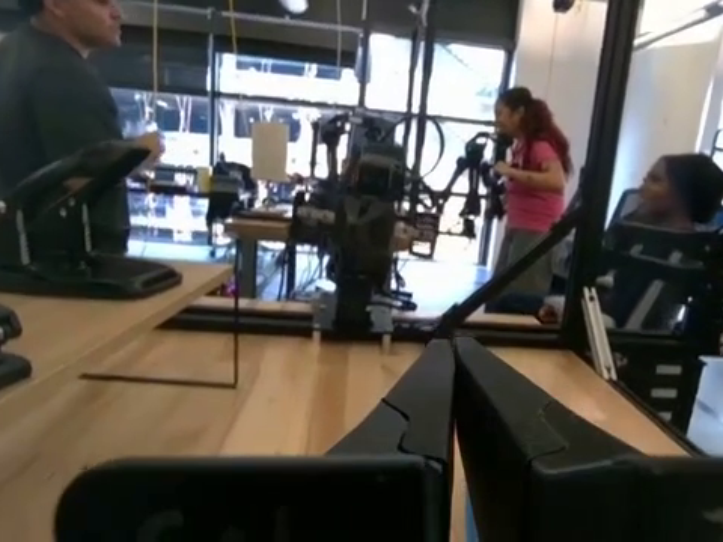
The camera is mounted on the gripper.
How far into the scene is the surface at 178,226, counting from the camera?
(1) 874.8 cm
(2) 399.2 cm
2
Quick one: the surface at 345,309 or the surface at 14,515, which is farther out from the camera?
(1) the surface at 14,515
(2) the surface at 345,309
2
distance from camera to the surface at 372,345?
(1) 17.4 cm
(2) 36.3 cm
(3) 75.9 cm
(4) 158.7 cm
3
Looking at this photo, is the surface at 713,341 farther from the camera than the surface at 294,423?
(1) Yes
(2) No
1
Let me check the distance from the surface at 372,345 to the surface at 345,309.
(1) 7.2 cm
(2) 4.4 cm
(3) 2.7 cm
1
